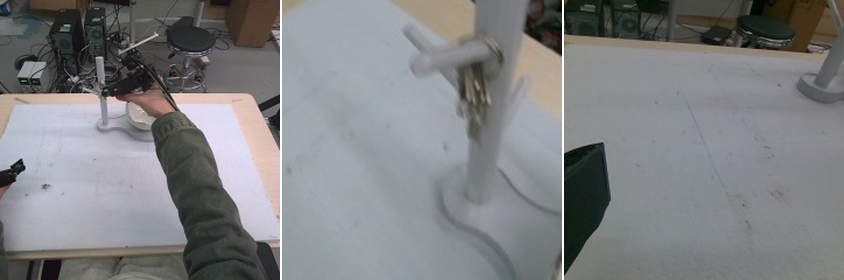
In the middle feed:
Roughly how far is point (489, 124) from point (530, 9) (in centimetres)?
125.7

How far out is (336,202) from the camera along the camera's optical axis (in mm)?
336

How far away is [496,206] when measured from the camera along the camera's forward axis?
307mm

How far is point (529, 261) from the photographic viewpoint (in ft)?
0.93

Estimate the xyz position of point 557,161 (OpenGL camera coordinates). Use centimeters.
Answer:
(11.6, -1.8, -33.7)

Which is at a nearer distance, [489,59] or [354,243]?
[489,59]

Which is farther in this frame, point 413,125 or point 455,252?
point 413,125

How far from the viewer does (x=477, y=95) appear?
0.17 metres

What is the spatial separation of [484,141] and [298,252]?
18.5 cm

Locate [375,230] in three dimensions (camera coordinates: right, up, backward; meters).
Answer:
(-0.038, -0.074, -0.320)

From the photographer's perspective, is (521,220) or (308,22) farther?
(308,22)

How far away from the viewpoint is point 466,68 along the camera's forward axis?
16.2 centimetres

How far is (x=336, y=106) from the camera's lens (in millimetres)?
389

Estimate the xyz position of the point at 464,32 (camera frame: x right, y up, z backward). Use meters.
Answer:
(0.048, 0.122, -0.438)

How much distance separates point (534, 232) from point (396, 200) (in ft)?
0.37

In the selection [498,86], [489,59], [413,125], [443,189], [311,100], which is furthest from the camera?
[311,100]

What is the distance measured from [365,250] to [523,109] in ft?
0.63

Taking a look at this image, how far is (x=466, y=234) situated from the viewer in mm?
313

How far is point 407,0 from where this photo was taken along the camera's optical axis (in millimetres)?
478

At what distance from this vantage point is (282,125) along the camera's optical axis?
38.1cm

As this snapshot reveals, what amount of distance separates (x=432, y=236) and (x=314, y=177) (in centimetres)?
11.9

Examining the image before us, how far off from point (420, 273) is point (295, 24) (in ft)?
1.06

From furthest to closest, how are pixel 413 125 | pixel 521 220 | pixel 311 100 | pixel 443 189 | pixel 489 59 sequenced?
pixel 311 100 > pixel 413 125 > pixel 443 189 > pixel 521 220 > pixel 489 59
